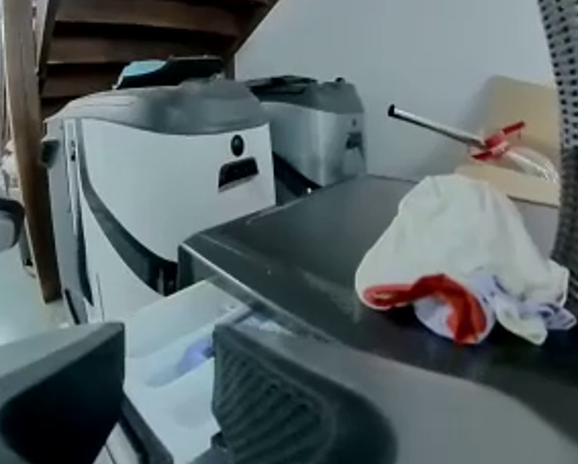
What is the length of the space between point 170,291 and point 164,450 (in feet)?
1.725

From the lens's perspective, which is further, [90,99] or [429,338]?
[90,99]

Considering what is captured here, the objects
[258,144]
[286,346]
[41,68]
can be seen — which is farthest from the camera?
[41,68]

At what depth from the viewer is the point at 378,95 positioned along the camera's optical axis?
4.987ft

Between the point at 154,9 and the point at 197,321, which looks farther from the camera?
the point at 154,9

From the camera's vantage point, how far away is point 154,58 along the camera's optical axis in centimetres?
147.0

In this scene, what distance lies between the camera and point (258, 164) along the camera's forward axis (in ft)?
2.655

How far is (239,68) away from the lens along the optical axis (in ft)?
6.058

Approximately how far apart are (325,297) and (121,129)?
522mm

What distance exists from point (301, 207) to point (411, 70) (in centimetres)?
126.8

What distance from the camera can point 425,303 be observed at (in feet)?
0.830

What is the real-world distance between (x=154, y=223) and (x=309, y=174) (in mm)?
748

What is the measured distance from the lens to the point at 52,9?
0.753 m

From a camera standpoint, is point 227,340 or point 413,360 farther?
point 413,360

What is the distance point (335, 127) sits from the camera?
1.203 m

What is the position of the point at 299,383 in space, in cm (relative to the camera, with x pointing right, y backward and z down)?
(0.4, -7.7, 3.7)

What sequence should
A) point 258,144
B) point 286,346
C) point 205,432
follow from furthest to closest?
point 258,144
point 205,432
point 286,346

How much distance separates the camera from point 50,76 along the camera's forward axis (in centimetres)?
112.4

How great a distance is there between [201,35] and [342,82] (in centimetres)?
98.5

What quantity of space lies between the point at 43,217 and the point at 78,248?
2.668 ft

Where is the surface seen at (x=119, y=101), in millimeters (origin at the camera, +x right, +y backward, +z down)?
(-353, -553, -284)

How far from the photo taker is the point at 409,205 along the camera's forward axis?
46.1cm

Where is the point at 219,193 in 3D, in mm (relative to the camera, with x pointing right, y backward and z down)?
(-155, -696, -88)
